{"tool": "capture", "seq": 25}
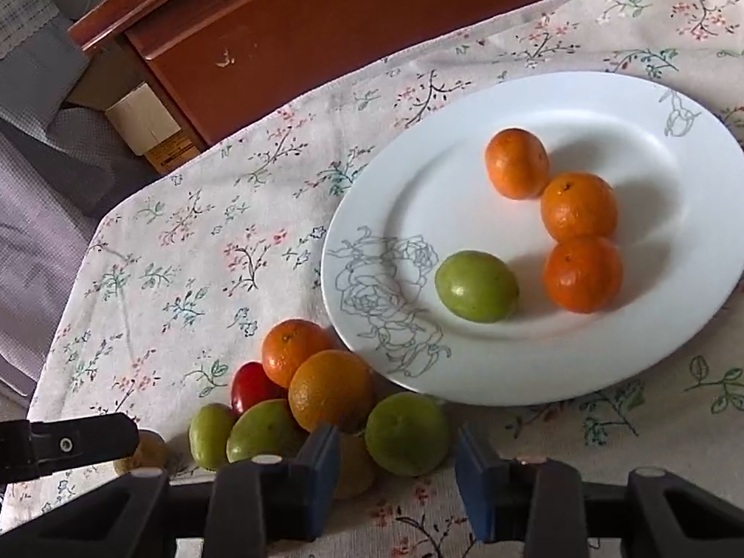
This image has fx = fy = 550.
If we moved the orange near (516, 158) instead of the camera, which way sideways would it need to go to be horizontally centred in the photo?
left

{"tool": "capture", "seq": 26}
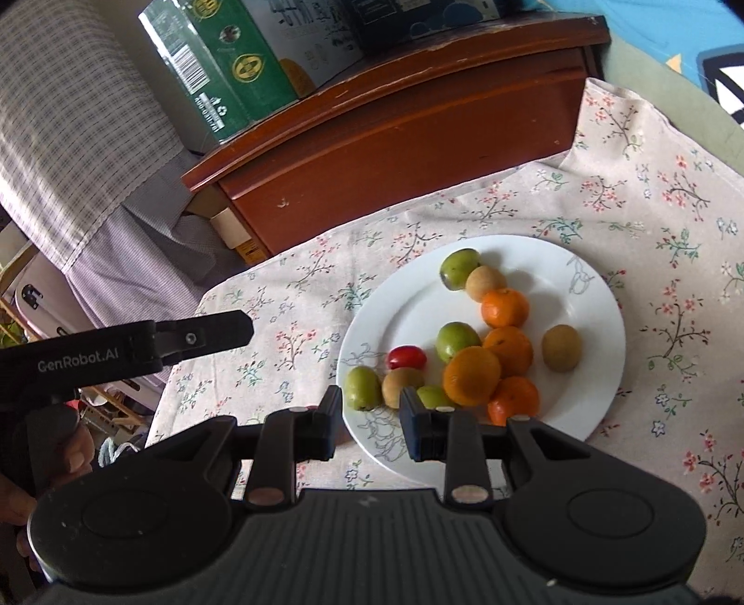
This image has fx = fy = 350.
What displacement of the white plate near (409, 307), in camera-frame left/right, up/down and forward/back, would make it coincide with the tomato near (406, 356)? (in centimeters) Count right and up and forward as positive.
[-0.7, -3.4, -4.8]

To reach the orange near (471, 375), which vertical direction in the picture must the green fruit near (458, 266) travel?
down

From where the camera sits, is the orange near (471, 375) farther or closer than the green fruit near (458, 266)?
closer

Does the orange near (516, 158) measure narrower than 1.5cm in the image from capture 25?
No

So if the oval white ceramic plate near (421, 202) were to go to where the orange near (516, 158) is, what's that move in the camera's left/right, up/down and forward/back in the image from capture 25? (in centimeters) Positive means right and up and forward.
[4.0, 1.2, -4.7]

